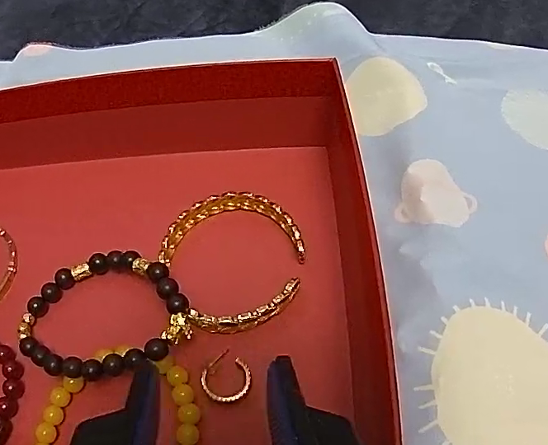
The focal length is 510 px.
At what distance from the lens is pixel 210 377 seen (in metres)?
0.170

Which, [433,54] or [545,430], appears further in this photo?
[433,54]

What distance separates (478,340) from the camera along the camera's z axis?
0.173 meters

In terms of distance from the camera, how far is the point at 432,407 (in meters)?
0.158

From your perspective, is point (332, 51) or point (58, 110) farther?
point (332, 51)

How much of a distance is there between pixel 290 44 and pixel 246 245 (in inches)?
5.49

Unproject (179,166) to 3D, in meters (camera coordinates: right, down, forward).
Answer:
(-0.042, -0.025, 0.228)

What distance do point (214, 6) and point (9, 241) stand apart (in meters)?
0.552

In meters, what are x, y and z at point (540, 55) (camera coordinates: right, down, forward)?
(0.174, -0.108, 0.287)

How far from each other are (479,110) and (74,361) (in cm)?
22.8

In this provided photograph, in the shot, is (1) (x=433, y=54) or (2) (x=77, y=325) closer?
(2) (x=77, y=325)

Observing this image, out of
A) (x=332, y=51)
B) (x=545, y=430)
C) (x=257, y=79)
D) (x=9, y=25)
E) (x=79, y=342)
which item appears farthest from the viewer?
(x=9, y=25)

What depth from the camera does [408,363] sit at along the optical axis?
0.167 m

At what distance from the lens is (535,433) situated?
0.154 m

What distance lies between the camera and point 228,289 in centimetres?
19.1

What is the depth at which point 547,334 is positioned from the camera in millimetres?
177

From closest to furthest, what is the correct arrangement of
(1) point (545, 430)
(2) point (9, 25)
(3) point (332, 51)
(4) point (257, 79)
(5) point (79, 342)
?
1. (1) point (545, 430)
2. (5) point (79, 342)
3. (4) point (257, 79)
4. (3) point (332, 51)
5. (2) point (9, 25)

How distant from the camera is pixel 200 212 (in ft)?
0.683

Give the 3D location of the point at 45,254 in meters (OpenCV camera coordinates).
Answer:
(-0.097, 0.013, 0.203)

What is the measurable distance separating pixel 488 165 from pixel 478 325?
0.087 metres

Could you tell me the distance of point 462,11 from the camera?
2.189 feet

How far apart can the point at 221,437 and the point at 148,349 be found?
0.125 ft

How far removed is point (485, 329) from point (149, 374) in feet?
0.417
